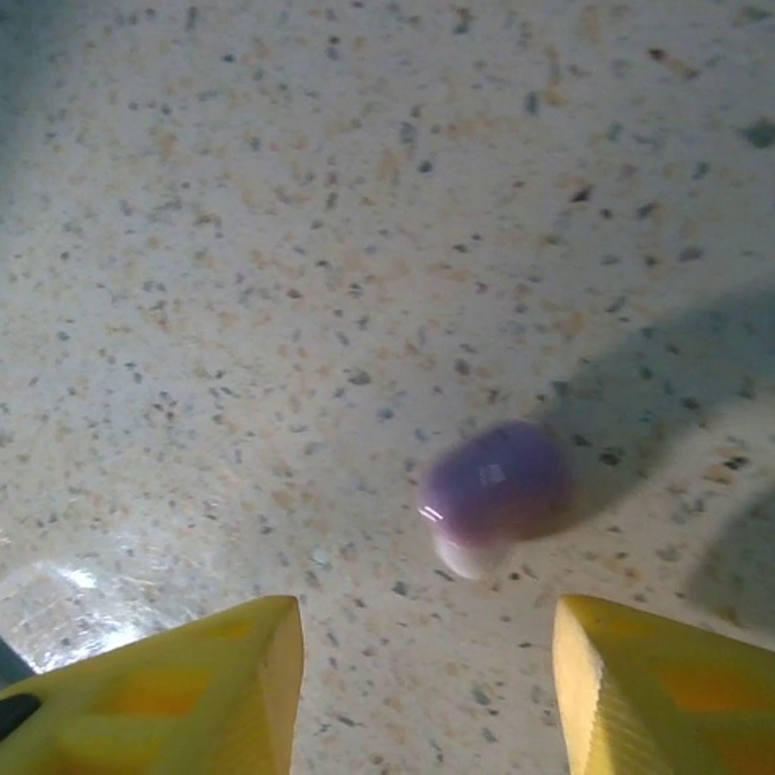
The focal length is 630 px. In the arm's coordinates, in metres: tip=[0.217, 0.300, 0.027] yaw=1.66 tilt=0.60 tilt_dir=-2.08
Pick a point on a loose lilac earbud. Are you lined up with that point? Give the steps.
Loose lilac earbud: at (496, 485)
Where the gripper would land if lowered straight down: (477, 583)
Gap right in the image: about 0.006 m
Gap up in the image: about 0.020 m
Image right, in the arm's axes = (cos(yaw), sin(yaw)) = (cos(1.66), sin(1.66)) = (-0.089, 0.996)
Image up, in the arm's axes = (-sin(yaw), cos(yaw)) = (-0.996, -0.089)
Move = gap right * image right + gap up * image up = 0.006 * (-0.089, 0.996) + 0.020 * (-0.996, -0.089) = (-0.020, 0.004) m
Target = tip + move = (0.217, 0.300) + (-0.020, 0.004) = (0.197, 0.304) m
Length of the move = sqrt((-0.020)^2 + 0.004^2) = 0.02040 m
Lined up (within 0.02 m)? 0.02040 >= 0.02, so no
